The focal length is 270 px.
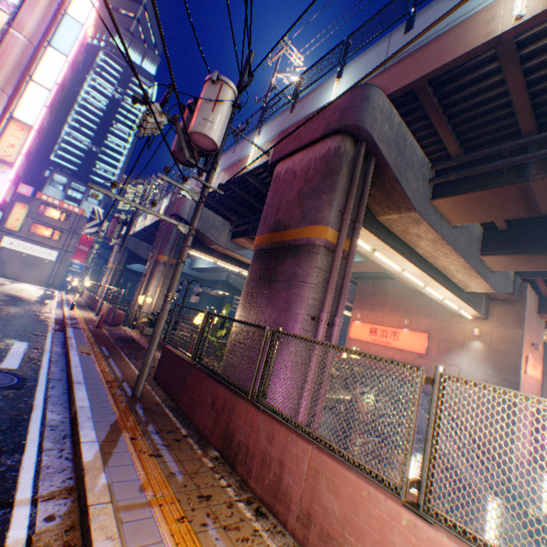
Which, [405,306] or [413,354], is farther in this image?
[405,306]

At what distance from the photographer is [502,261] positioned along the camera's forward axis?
40.9 ft

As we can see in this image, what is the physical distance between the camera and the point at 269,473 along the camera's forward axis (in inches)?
145

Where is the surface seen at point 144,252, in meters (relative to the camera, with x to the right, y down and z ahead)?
(-17.52, -2.85, 37.25)

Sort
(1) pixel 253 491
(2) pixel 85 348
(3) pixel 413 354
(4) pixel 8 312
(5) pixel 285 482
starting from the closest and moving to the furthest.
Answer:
(5) pixel 285 482, (1) pixel 253 491, (2) pixel 85 348, (4) pixel 8 312, (3) pixel 413 354

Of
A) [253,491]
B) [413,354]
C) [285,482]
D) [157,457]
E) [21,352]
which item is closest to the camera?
[285,482]

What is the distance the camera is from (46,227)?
40.7 metres

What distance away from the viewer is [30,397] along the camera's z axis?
535 centimetres

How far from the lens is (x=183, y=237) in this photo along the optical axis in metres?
18.8

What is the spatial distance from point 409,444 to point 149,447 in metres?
3.83

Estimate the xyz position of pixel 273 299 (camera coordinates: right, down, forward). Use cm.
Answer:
(-1, 72, 754)

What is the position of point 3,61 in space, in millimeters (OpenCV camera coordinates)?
(-19041, -14997, 19312)

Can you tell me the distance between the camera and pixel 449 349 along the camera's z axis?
19.0 m

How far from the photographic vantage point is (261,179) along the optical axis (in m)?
14.6

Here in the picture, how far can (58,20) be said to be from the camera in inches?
867

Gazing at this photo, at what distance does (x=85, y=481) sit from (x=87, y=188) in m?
79.9

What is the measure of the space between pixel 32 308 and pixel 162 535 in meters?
19.1

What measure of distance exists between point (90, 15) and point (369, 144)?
31.2 meters

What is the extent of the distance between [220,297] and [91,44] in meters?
70.0

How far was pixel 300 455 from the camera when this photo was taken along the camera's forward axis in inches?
135

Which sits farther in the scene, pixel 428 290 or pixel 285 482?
pixel 428 290

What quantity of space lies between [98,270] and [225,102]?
61.0 m

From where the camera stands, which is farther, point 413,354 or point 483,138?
point 413,354
